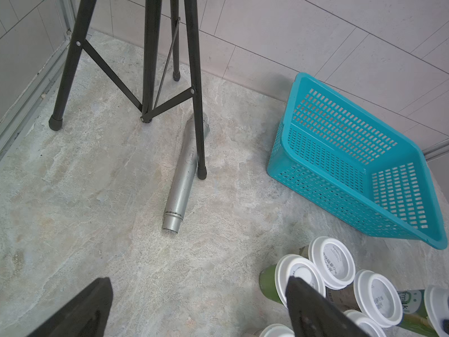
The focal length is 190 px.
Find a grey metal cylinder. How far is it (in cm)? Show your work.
Location: (185, 175)
Opposite edges: (175, 171), (195, 176)
Size in the image = √((195 - 175)² + (176 - 171)²) = 21 px
True size ≈ 3.6 cm
Depth = focal length × true size / size in the image = 190 × 3.6 / 21 = 32.6 cm
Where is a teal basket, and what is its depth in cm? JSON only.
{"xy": [287, 116], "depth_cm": 34.7}
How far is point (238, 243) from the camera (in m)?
0.33
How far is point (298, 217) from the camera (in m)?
0.39
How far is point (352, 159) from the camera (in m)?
0.51
